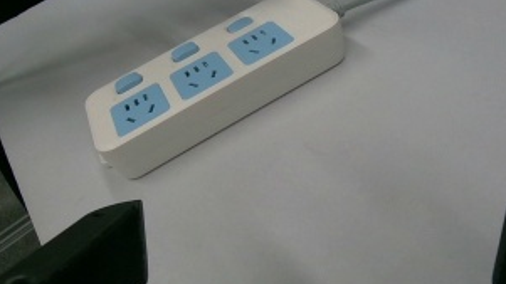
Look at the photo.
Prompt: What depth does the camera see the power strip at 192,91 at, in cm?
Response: approx. 21.3 centimetres

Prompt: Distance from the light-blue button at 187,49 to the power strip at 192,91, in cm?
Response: approx. 4.3 centimetres

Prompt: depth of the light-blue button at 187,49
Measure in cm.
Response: approx. 23.8 centimetres

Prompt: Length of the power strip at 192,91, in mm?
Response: approx. 163 millimetres

